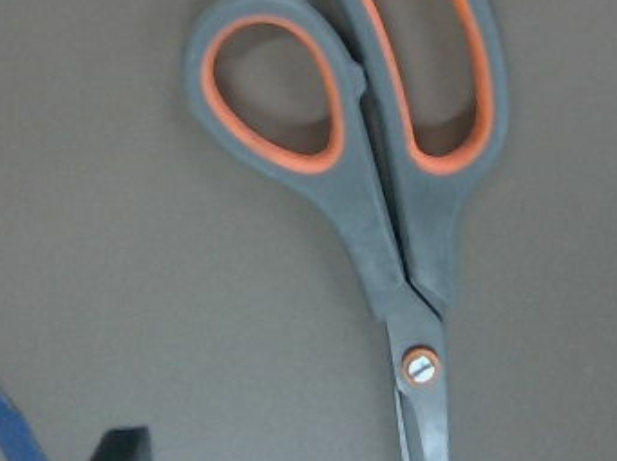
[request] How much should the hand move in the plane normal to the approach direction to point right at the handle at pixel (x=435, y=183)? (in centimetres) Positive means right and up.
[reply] 1.2, 4.0
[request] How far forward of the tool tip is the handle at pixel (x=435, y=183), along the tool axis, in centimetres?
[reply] 6.1
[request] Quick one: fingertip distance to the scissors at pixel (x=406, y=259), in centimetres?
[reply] 6.7
